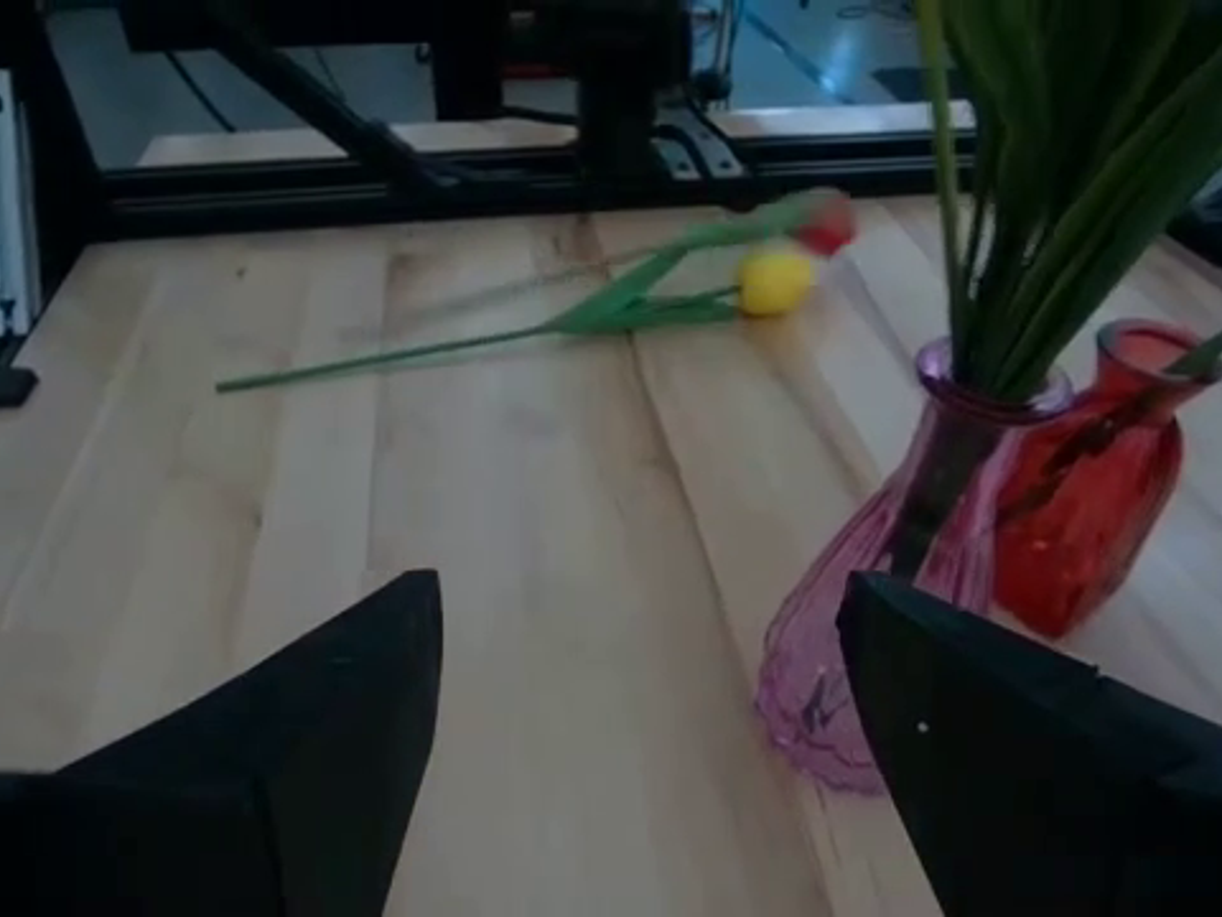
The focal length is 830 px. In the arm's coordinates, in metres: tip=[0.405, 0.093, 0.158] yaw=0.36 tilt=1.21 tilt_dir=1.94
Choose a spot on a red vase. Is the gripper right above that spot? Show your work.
Red vase: pixel (1088, 487)
Going straight down, the gripper lands: below the image
Offset right in the image ≈ 0.162 m
Offset up in the image ≈ 0.136 m
Image right, in the arm's axes = (cos(yaw), sin(yaw)) = (cos(0.36), sin(0.36)) = (0.936, 0.352)
Image up, in the arm's axes = (-sin(yaw), cos(yaw)) = (-0.352, 0.936)
Move = offset right * image right + offset up * image up = 0.162 * (0.936, 0.352) + 0.136 * (-0.352, 0.936) = (0.104, 0.184) m
Target = tip + move = (0.405, 0.093) + (0.104, 0.184) = (0.509, 0.277) m
Length of the move = sqrt(0.104^2 + 0.184^2) = 0.211 m
Lined up (within 0.02 m)? 0.211 >= 0.02, so no
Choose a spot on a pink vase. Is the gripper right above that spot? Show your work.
Pink vase: pixel (917, 533)
Going straight down, the gripper lands: below the image
Offset right in the image ≈ 0.077 m
Offset up in the image ≈ 0.081 m
Image right, in the arm's axes = (cos(yaw), sin(yaw)) = (cos(0.36), sin(0.36)) = (0.936, 0.352)
Image up, in the arm's axes = (-sin(yaw), cos(yaw)) = (-0.352, 0.936)
Move = offset right * image right + offset up * image up = 0.077 * (0.936, 0.352) + 0.081 * (-0.352, 0.936) = (0.044, 0.103) m
Target = tip + move = (0.405, 0.093) + (0.044, 0.103) = (0.449, 0.196) m
Length of the move = sqrt(0.044^2 + 0.103^2) = 0.112 m
Lined up (within 0.02 m)? 0.112 >= 0.02, so no
